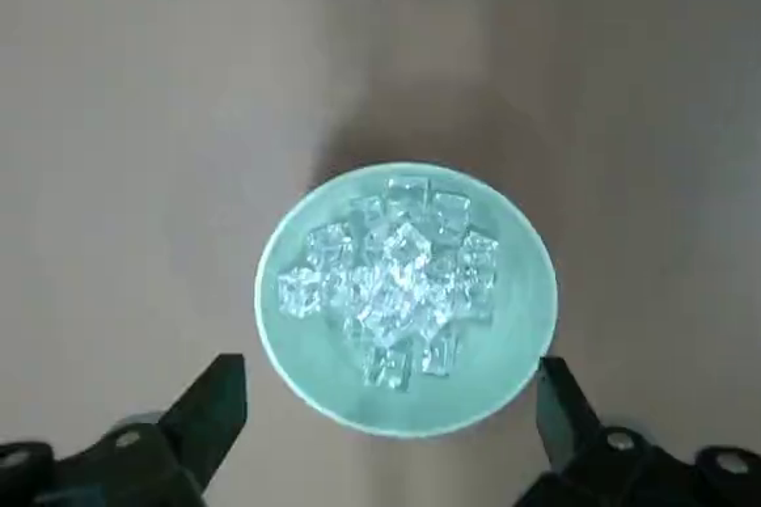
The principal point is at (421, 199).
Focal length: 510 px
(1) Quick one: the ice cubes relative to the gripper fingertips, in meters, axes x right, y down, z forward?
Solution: (-0.003, -0.008, 0.103)
